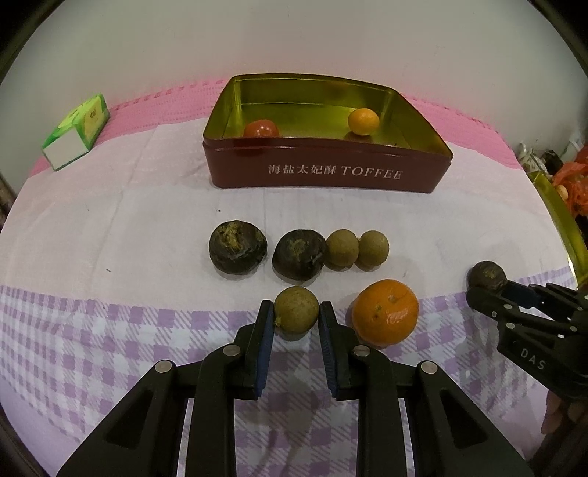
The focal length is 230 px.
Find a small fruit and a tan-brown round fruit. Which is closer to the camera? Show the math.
Small fruit: at (294, 305), depth: about 11.0 cm
Tan-brown round fruit: at (374, 247), depth: about 14.6 cm
Compare the depths: 11.0 < 14.6
Closer: small fruit
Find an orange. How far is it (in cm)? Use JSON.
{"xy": [384, 312], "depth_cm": 11.3}
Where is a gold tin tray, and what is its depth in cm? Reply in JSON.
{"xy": [315, 149], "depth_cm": 16.0}
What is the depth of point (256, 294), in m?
0.14
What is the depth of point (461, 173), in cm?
24.1
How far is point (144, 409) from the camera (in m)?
0.05
